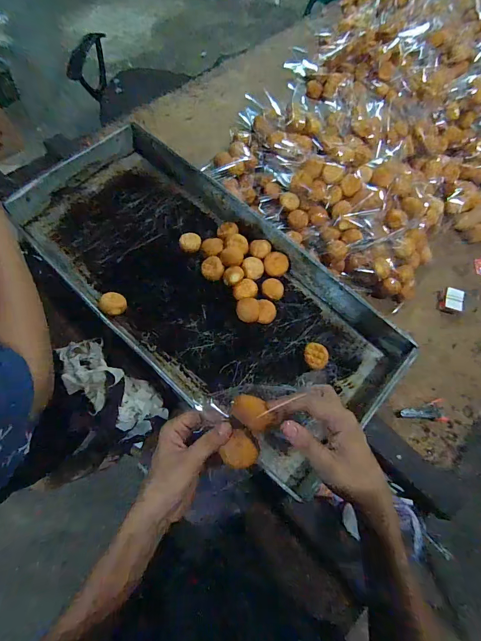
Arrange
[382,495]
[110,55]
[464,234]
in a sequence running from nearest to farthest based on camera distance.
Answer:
[382,495], [464,234], [110,55]

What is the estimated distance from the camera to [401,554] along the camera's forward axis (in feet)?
1.13

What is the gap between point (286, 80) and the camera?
1.12m

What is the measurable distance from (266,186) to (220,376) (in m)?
0.49

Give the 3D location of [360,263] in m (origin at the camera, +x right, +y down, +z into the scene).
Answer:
(0.289, -0.139, 0.830)

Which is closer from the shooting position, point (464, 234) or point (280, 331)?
point (280, 331)

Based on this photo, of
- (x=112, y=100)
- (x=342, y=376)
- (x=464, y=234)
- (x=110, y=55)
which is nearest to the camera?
(x=342, y=376)

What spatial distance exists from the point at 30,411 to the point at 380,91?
117.9 centimetres

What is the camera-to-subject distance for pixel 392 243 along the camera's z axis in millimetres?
800

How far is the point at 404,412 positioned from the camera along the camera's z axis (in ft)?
2.31

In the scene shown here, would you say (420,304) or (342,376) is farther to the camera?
(420,304)

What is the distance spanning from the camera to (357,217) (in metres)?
0.79

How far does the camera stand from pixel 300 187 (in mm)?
817

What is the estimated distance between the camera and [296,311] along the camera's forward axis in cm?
73.1

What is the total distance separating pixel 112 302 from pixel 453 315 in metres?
0.76

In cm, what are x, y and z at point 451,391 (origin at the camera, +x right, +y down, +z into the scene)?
(45.4, 15.3, 74.3)

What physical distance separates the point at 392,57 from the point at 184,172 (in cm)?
75.4

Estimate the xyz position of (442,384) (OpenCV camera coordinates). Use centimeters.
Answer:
(43.7, 13.9, 74.7)

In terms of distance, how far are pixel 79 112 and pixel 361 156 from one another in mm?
1717

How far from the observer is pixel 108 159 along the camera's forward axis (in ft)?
2.69

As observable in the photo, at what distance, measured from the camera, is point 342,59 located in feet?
3.58

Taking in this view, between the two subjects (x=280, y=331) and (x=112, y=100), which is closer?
(x=280, y=331)

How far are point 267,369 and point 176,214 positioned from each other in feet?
1.38
